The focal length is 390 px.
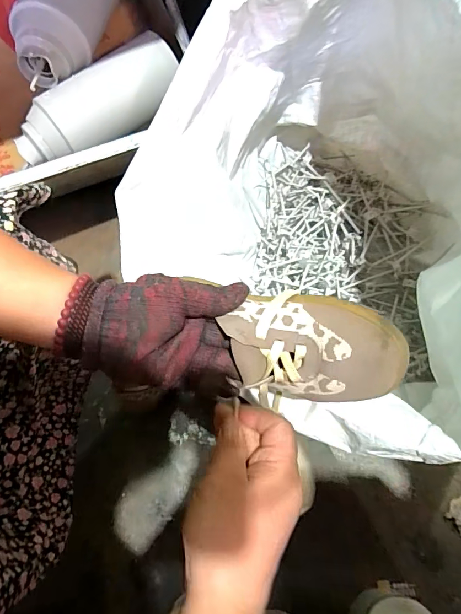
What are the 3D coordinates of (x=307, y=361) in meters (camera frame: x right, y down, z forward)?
(0.065, 0.046, 0.335)

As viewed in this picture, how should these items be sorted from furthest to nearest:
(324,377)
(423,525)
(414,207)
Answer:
(414,207) → (423,525) → (324,377)

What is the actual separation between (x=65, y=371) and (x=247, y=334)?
0.278 m

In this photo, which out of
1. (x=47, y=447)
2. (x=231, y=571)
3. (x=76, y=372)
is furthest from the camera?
(x=47, y=447)

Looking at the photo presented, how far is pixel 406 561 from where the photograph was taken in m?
0.754

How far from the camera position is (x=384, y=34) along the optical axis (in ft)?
2.501

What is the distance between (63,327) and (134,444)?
484 mm

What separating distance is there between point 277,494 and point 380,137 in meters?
1.058

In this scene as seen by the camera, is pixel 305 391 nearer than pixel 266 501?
No

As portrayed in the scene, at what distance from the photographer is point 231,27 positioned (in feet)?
2.047

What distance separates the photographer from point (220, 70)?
65.8 centimetres

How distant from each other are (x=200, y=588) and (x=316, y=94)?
1008 millimetres

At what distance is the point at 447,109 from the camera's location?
685mm

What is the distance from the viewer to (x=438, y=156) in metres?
0.841

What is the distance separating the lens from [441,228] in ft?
3.083

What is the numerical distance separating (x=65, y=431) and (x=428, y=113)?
2.844 ft

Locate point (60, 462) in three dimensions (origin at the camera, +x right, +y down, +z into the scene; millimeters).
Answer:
(-249, 226, 566)

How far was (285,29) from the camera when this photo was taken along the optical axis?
0.699m

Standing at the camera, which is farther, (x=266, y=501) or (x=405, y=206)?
(x=405, y=206)

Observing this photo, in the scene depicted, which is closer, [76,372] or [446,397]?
[76,372]

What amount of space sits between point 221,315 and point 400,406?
23.2cm

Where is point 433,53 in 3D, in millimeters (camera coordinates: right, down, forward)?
(318, -399, 606)

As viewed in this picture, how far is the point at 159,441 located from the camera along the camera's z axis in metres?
0.712
